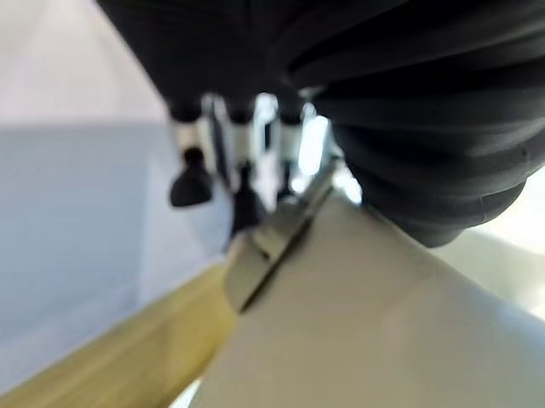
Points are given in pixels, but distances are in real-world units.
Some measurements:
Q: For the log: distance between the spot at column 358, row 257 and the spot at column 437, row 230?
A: Approximately 2.9cm.
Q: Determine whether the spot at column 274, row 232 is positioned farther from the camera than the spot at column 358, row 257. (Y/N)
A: Y.
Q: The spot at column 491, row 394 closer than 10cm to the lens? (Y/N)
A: Y.
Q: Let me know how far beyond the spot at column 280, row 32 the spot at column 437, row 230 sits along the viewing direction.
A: Approximately 2.9cm.
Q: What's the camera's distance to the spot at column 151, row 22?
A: Approximately 6.9cm.
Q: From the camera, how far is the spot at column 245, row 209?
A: Approximately 16.1cm.
